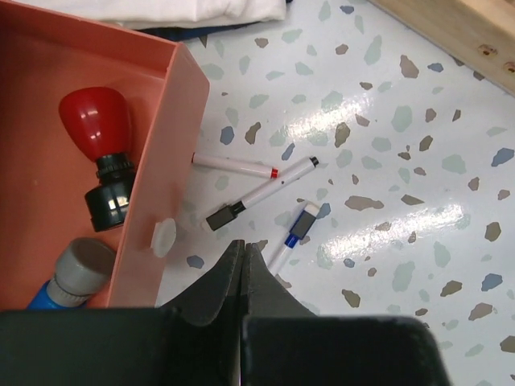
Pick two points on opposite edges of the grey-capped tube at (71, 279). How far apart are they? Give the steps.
True size ≈ 2.7 cm
Edges: (54, 268), (95, 294)
Apparent size = √((95 − 54)² + (294 − 268)²) = 49 px
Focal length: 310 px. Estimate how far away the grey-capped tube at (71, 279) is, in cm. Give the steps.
Depth = focal length × true size / apparent size = 310 × 2.7 / 49 = 17.1 cm
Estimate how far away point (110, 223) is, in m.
0.17
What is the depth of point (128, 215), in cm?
13.2
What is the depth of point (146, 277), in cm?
16.8
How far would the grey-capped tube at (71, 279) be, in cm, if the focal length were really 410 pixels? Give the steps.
Depth = focal length × true size / apparent size = 410 × 2.7 / 49 = 22.6 cm
